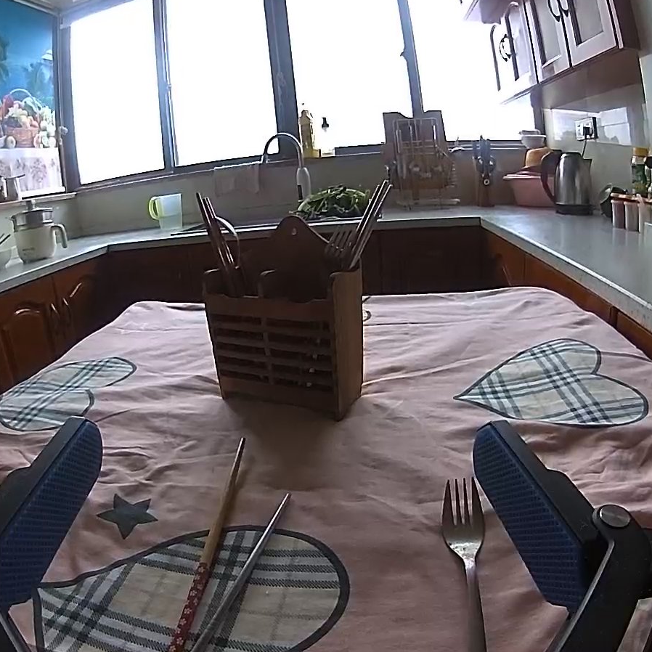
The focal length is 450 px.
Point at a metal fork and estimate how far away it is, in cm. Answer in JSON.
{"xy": [468, 563], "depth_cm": 21.3}
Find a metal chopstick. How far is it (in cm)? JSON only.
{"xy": [224, 605], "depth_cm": 21.0}
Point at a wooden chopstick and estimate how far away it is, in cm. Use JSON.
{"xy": [208, 556], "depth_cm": 24.8}
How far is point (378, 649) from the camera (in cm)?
17.1
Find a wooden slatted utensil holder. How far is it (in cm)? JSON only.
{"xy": [284, 349], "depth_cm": 42.1}
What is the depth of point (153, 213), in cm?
196.6
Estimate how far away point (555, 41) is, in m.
1.057
